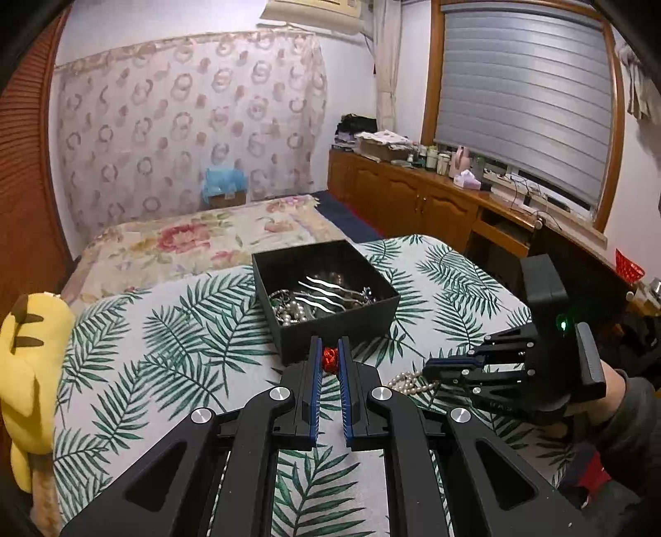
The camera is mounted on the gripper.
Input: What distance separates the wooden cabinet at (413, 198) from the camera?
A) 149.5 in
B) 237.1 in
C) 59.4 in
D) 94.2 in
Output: C)
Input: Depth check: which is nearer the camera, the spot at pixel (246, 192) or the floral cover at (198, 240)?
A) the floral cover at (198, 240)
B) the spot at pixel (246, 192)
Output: A)
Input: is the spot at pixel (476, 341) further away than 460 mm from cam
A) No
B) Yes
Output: A)
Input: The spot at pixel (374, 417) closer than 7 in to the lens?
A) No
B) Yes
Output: B)
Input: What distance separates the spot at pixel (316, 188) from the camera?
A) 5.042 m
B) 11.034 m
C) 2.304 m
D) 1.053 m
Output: C)
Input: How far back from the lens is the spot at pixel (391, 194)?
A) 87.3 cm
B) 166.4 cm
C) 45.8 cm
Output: B)
